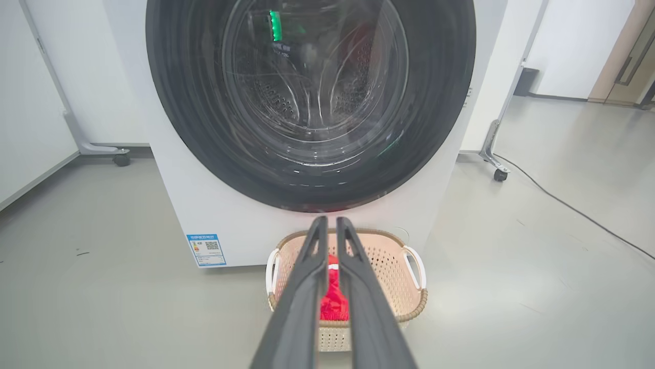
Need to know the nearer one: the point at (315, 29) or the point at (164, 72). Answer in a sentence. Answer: Of the point at (164, 72) and the point at (315, 29), the one nearer the lens is the point at (164, 72).
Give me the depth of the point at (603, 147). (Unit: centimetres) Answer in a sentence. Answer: The point at (603, 147) lies at roughly 154.3 centimetres from the camera.
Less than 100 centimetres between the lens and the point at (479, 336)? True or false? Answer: true
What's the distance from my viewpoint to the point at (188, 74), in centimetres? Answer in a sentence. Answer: The z-distance from the camera to the point at (188, 74) is 35.5 centimetres.
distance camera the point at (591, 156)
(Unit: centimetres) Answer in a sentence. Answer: The point at (591, 156) lies at roughly 140.0 centimetres from the camera.
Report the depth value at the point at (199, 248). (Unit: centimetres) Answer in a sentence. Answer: The point at (199, 248) sits 55.6 centimetres from the camera.
